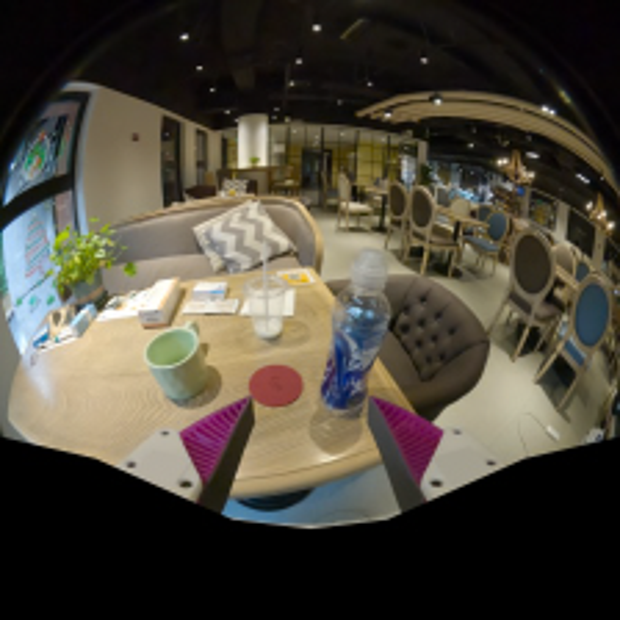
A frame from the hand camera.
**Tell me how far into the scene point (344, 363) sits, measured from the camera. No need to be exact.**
0.29 m

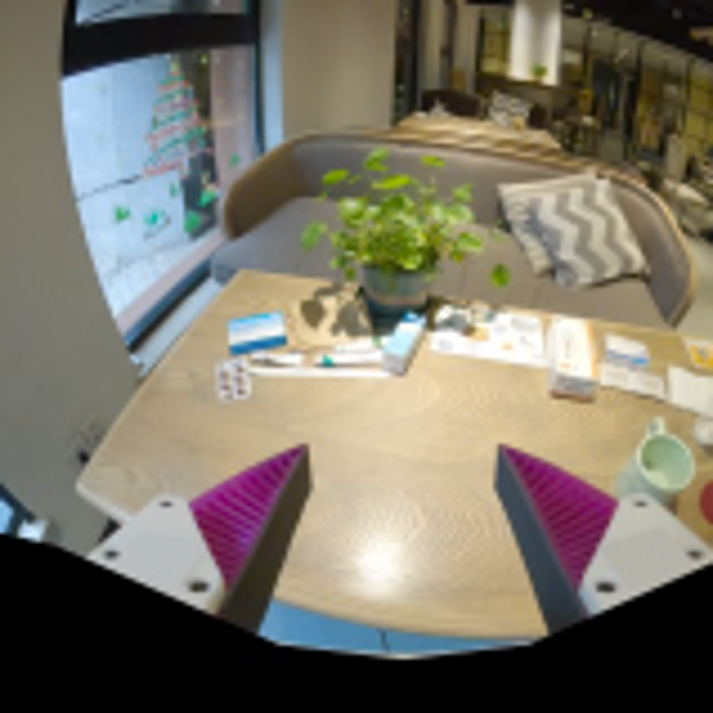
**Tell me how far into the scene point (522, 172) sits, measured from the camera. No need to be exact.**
1.37 m

